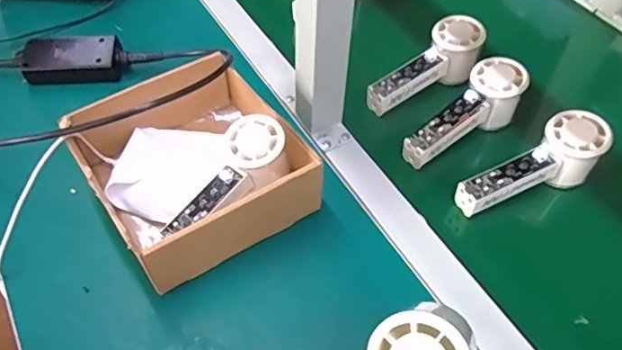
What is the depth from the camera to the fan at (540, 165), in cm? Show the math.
Opposite edges: (466, 217), (604, 119)
Real span across the view ~ 16.9 cm
Span in pixels = sqrt((604 - 466)**2 + (217 - 119)**2) = 169 px
Focal length ~ 530 px
Distance = focal length * real span / span in pixels = 530 * 16.9 / 169 = 53.0 cm
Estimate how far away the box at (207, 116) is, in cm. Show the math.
Opposite edges: (117, 232), (299, 134)
Real span across the view ~ 20.6 cm
Span in pixels = sqrt((299 - 117)**2 + (232 - 134)**2) = 207 px
Distance = focal length * real span / span in pixels = 530 * 20.6 / 207 = 52.7 cm
